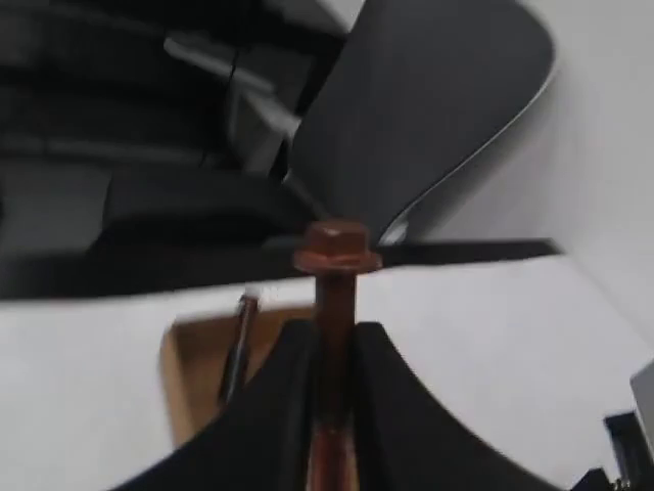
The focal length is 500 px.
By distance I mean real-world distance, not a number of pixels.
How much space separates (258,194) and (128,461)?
0.844 meters

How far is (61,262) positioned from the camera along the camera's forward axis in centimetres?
43.2

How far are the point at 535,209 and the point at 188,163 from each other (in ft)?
4.375

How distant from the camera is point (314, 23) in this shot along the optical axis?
1.225 m

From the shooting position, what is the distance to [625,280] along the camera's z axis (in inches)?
28.63

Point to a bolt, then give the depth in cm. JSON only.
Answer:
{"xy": [336, 249], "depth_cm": 11.2}

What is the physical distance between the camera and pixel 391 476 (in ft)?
0.202

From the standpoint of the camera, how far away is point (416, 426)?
0.075 meters

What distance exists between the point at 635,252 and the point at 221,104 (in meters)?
1.598

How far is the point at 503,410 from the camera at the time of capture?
0.482m

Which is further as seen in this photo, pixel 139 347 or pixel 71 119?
pixel 71 119

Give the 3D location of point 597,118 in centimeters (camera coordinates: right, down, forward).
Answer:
(39.8, -15.6, 75.3)

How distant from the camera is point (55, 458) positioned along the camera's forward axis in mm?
312

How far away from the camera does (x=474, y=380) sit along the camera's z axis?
501mm

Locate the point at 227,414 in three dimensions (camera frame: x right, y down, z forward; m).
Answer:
(-0.015, 0.029, 0.077)

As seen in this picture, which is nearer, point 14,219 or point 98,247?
point 98,247

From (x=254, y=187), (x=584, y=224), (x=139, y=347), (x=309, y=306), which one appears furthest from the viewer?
(x=254, y=187)

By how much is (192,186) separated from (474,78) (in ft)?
1.984
